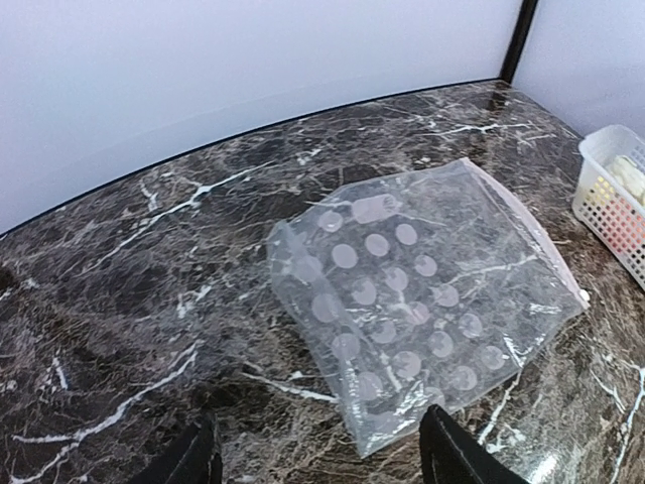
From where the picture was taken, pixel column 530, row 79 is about 0.692 metres away.
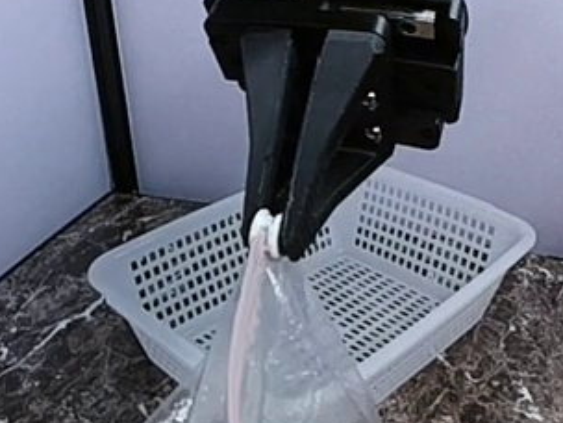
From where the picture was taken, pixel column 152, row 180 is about 0.986 metres away.
